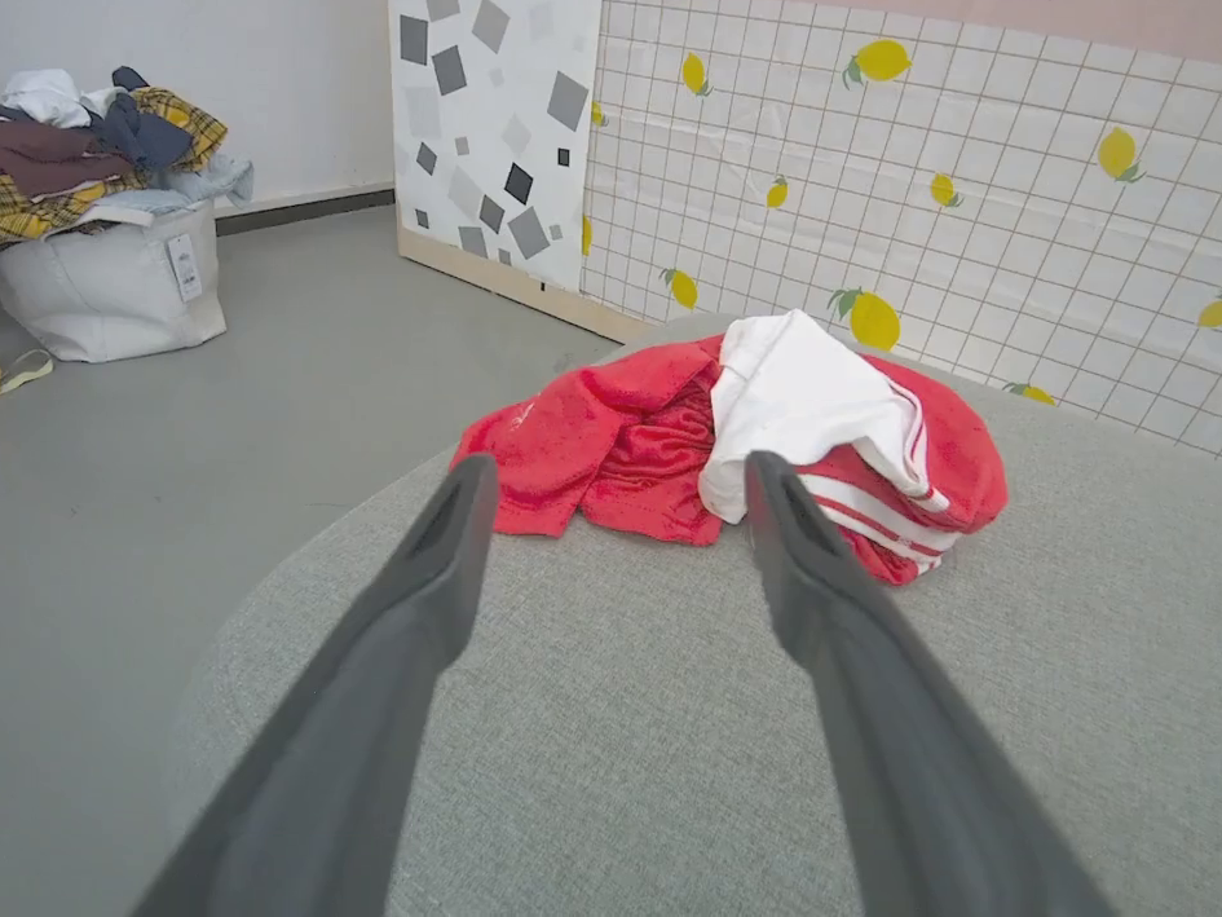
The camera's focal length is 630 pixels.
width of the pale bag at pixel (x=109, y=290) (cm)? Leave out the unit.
22.1
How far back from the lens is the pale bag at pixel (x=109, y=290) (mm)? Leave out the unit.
1014
